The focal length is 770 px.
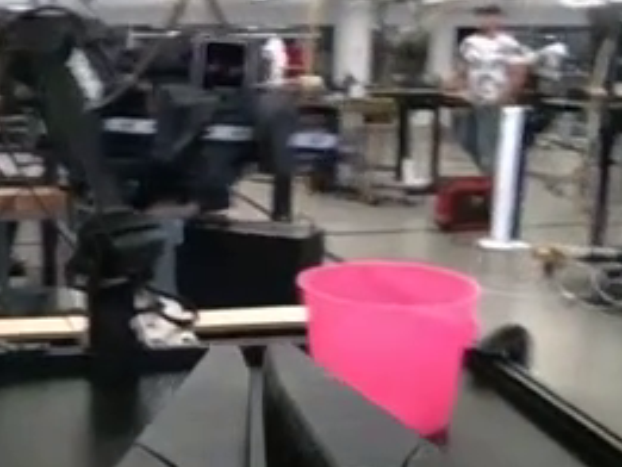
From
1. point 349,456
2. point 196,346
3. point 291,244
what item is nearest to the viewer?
point 349,456

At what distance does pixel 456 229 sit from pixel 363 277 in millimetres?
4825

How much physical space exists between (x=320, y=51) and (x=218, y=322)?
4721 millimetres

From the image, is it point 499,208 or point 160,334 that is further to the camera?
point 499,208

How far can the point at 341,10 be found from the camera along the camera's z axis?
5.33 metres

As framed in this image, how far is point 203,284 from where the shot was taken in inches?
114.36

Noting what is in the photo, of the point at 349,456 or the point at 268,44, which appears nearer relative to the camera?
the point at 349,456

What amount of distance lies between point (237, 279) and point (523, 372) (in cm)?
217.7

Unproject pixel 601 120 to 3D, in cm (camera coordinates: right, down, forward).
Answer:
(136.2, -53.9, 402.1)

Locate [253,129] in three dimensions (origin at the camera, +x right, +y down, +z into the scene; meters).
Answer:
(-0.043, -0.075, 0.567)

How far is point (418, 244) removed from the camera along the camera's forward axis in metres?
5.02

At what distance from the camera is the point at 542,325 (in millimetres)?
3844

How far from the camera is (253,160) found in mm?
586

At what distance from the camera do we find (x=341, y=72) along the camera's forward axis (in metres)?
5.43

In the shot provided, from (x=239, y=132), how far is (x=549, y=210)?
17.602 ft

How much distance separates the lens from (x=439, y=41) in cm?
546.1

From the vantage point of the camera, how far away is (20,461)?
1.789 ft

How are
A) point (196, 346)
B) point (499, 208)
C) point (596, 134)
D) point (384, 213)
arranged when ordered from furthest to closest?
point (384, 213)
point (499, 208)
point (596, 134)
point (196, 346)

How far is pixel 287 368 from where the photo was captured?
9.5 centimetres

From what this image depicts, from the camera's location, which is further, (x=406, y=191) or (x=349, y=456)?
(x=406, y=191)

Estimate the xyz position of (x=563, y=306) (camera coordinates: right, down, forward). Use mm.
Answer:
(1248, 372, 4182)

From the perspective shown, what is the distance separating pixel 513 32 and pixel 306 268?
3.21m

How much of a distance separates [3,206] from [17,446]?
1.80 metres
